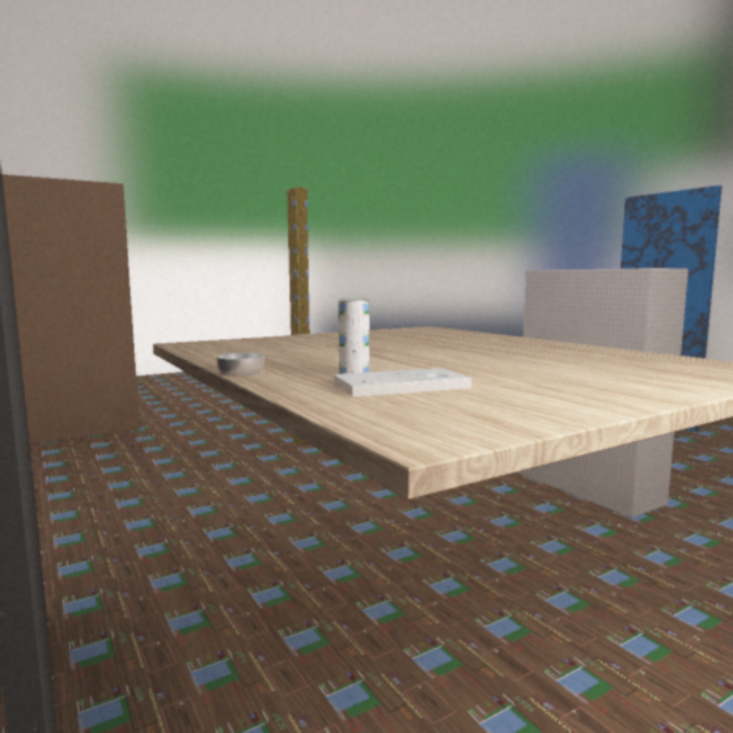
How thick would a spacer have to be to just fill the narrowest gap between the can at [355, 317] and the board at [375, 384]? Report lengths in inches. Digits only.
1.6
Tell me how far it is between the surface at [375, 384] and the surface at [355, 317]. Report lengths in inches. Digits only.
6.5
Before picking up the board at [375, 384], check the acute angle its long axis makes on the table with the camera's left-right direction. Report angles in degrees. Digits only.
19
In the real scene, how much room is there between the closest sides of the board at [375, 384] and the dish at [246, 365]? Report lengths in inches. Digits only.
6.3
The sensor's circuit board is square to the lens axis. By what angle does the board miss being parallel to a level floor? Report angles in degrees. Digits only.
81
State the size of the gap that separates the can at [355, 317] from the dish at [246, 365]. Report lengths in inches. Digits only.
5.4
